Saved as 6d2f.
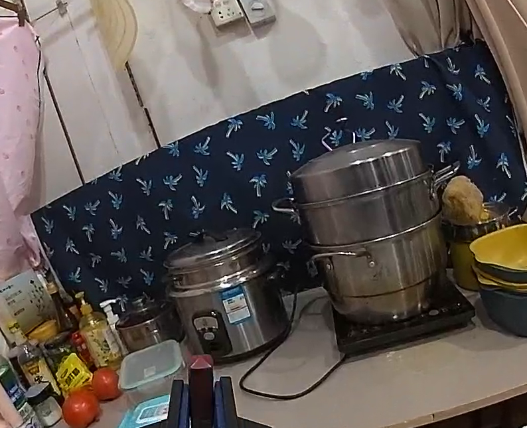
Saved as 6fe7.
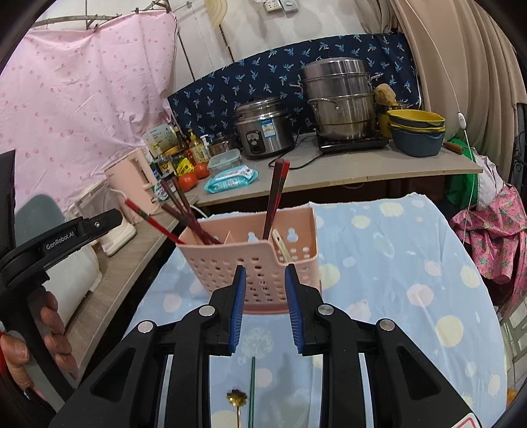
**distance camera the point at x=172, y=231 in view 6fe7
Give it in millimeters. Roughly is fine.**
Depth: 573 mm.

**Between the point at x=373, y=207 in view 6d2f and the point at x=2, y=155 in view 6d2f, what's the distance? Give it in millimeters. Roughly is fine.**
Roughly 1016 mm in a straight line.

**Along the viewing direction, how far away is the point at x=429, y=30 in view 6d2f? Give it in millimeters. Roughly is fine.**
1010 mm, roughly.

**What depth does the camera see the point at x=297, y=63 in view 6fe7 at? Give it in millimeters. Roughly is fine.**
About 795 mm from the camera.

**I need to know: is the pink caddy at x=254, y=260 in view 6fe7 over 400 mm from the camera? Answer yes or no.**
No

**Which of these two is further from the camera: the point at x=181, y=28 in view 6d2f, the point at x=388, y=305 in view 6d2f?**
It would be the point at x=181, y=28 in view 6d2f.

